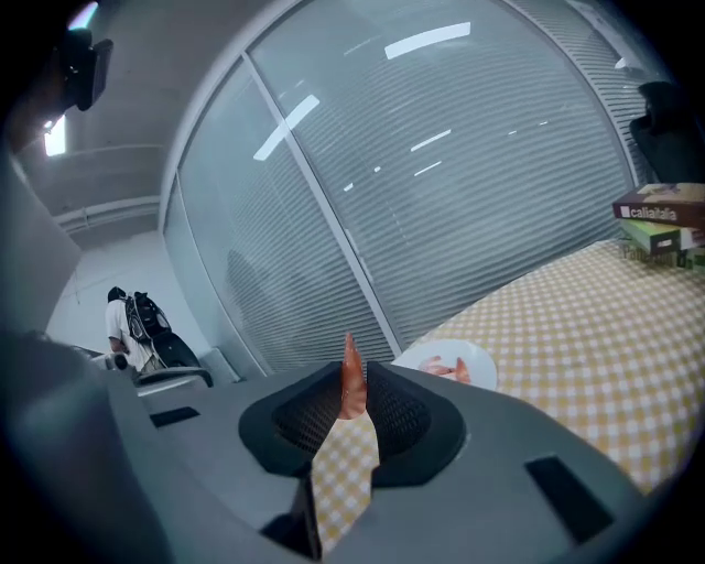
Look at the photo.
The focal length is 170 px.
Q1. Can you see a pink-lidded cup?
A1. no

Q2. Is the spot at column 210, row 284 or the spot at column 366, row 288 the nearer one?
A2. Of the spot at column 210, row 284 and the spot at column 366, row 288, the one in front from the camera's view is the spot at column 366, row 288.

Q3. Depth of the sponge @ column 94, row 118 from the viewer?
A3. This photo doesn't show any sponge.

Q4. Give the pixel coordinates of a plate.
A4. column 424, row 358

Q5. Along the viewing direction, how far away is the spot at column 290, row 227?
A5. The spot at column 290, row 227 has a depth from the camera of 60.2 centimeters.

